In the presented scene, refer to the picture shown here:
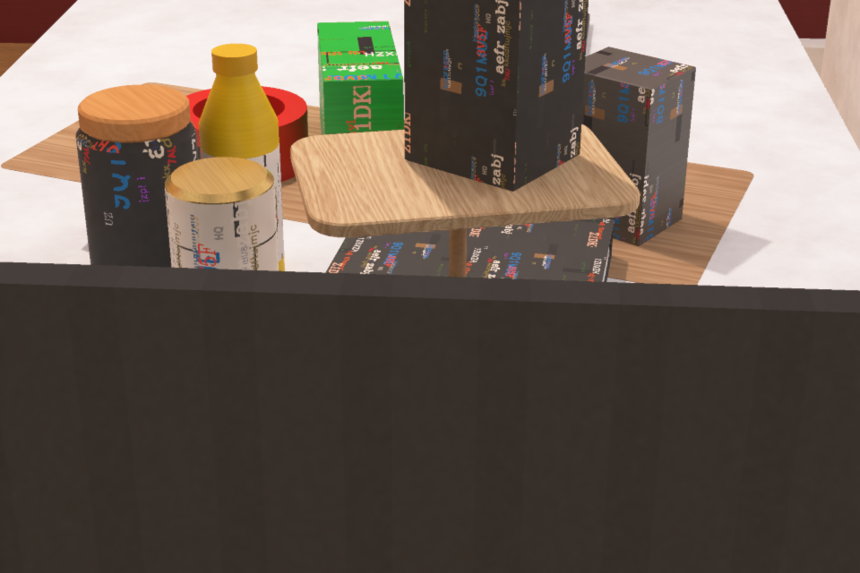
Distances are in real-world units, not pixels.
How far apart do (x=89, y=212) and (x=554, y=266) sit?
30.9 cm

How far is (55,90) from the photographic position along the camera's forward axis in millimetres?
1362

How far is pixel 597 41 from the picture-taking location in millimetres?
1507

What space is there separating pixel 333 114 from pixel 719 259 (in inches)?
12.64

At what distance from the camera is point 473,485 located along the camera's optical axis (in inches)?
24.74

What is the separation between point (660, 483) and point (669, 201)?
1.603ft

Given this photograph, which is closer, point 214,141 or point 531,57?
point 531,57

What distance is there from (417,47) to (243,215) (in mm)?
161

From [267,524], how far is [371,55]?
60.4 centimetres

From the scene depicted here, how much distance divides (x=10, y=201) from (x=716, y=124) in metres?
0.616

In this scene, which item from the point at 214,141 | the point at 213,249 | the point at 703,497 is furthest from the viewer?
the point at 214,141

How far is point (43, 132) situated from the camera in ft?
4.153

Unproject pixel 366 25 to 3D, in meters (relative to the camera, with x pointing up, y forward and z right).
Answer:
(0.227, 1.246, -0.055)

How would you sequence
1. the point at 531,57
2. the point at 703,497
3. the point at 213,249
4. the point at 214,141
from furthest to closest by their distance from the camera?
the point at 214,141 > the point at 213,249 > the point at 531,57 > the point at 703,497

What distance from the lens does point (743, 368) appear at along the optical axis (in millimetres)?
593

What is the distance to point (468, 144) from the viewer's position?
765 mm

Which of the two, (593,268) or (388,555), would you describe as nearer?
(388,555)

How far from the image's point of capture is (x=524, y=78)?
0.734m

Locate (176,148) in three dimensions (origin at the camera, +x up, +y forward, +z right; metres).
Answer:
(0.087, 0.904, -0.160)

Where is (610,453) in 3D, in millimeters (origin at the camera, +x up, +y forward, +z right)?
(-72, 616, 78)

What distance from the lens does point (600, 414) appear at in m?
0.607

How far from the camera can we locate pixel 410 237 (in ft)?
3.299
